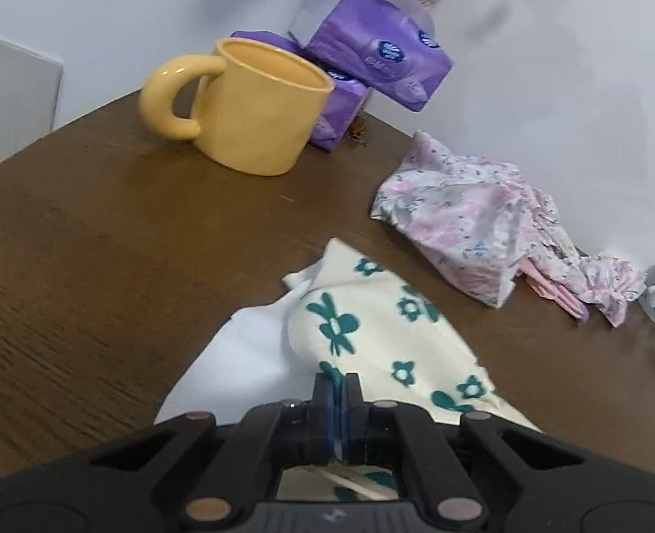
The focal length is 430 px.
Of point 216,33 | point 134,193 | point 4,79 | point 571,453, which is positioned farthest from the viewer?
point 4,79

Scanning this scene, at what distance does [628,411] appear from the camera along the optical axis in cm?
32.5

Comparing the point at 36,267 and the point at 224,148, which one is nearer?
the point at 36,267

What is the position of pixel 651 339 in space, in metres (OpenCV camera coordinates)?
(0.510, 0.109, 0.524)

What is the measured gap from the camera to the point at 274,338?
0.575 feet

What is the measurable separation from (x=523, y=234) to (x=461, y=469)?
12.91 inches

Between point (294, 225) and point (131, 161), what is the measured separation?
119 mm

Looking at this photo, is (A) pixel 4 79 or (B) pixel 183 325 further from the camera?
(A) pixel 4 79

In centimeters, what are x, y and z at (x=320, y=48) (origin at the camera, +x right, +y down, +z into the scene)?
(-0.7, -18.7, 33.3)

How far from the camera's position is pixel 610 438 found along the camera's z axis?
27.8 cm

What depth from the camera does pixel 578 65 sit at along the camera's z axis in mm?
496

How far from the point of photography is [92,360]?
15.2 centimetres

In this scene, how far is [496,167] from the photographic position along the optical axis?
1.496 feet

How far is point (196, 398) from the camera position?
0.511ft

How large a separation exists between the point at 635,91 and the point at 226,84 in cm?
60.1

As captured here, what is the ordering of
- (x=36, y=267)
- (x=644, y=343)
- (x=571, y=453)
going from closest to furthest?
(x=571, y=453), (x=36, y=267), (x=644, y=343)

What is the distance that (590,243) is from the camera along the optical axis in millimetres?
643

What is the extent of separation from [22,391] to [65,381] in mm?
19

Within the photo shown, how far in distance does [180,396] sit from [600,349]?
0.425 metres

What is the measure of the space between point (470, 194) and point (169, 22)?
1.823ft

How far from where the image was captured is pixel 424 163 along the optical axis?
429 millimetres

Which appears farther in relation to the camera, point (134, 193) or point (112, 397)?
point (134, 193)

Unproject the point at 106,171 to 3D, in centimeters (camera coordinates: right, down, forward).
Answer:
(-13.9, -6.1, 23.8)
